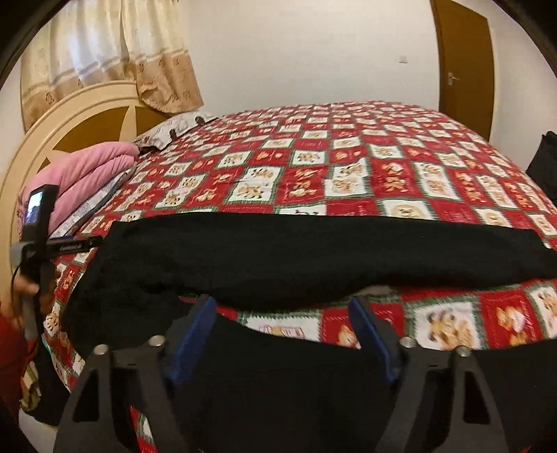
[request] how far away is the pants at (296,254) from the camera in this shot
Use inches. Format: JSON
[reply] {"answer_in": 9.9}
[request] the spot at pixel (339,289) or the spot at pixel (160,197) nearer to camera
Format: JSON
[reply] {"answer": "spot at pixel (339,289)"}
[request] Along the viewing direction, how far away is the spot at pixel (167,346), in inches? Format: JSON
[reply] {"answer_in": 2.7}
